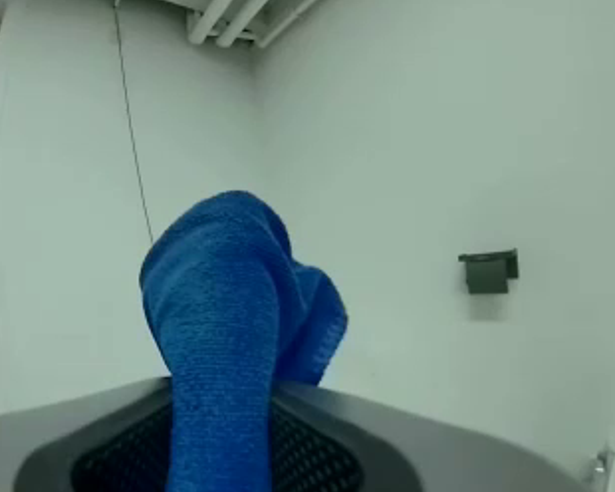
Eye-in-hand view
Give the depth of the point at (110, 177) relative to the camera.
It's roughly 112.6 centimeters from the lens.
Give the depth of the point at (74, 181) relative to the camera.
It's roughly 100.7 centimeters from the lens.
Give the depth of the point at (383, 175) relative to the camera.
It's roughly 129.5 centimeters from the lens.
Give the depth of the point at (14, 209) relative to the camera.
It's roughly 81.6 centimeters from the lens.
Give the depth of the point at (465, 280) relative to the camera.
It's roughly 109.6 centimeters from the lens.
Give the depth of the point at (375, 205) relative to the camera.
It's roughly 133.0 centimeters from the lens.
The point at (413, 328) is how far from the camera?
Depth: 123.9 centimeters.
